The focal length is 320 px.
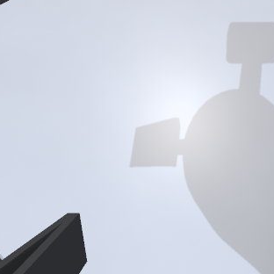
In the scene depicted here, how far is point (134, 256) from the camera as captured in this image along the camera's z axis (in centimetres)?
21.3

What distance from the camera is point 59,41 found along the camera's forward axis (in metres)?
0.32

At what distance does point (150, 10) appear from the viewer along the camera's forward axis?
32.0cm

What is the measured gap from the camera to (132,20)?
1.037 feet

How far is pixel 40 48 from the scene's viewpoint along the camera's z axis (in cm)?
31.5

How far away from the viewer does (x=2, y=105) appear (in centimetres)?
29.1

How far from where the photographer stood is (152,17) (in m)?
0.31
